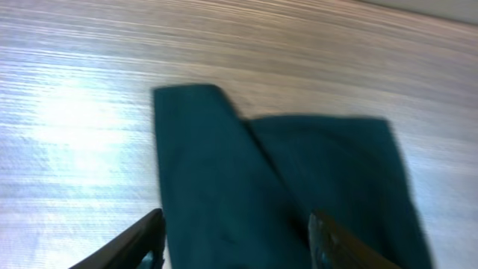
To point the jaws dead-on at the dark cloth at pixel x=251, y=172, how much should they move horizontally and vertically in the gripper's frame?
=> right 12 millimeters; down 72 millimeters
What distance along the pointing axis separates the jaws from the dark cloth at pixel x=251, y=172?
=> 138 millimeters
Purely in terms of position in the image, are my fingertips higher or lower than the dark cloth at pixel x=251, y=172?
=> lower
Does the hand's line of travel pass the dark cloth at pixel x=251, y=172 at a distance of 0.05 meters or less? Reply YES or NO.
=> NO
